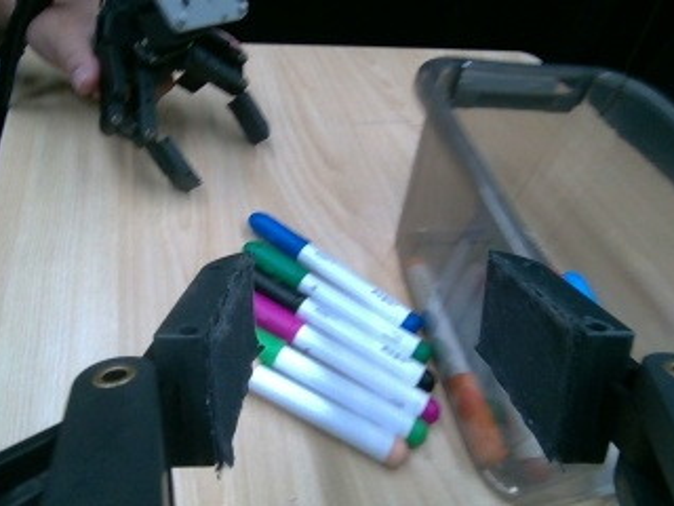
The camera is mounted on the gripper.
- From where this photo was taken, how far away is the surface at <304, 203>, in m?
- Roughly 0.352 m
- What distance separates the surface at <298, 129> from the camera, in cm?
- Roughly 41.2 cm
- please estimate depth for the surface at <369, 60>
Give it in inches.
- Roughly 20.5 in
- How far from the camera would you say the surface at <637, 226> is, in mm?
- Roughly 297 mm
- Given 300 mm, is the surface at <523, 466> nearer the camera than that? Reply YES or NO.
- YES
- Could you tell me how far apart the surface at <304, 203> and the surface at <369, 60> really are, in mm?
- Roughly 255 mm
